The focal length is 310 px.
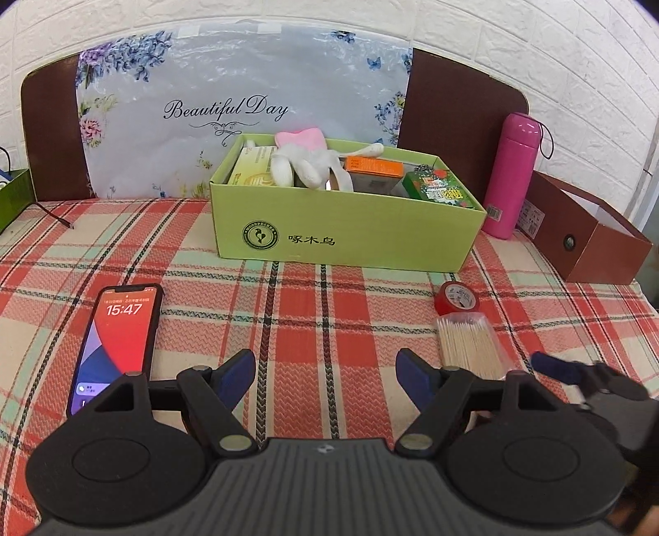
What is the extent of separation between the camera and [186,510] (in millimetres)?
37

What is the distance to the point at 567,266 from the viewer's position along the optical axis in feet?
1.173

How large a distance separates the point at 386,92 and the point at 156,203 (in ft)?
1.175

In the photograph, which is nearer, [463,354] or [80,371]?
[80,371]

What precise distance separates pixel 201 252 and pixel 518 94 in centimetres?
50.4

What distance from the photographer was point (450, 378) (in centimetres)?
9.1

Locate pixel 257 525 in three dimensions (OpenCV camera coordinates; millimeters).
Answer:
(-11, 39, 37)

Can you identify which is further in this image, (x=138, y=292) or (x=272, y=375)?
(x=138, y=292)

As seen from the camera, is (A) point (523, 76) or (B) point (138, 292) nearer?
(B) point (138, 292)

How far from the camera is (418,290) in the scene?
1.041ft

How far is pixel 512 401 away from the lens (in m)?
0.069

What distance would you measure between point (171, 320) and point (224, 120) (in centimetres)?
27.5

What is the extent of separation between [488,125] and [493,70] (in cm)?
9.5

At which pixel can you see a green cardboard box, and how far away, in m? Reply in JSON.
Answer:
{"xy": [342, 231], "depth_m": 0.298}

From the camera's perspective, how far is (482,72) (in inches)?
12.77

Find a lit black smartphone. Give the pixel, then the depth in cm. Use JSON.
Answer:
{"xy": [118, 342], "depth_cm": 20.9}

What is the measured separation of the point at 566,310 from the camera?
0.321m

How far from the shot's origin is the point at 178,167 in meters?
0.394

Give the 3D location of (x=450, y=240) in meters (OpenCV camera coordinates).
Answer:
(0.134, -0.041, 0.309)
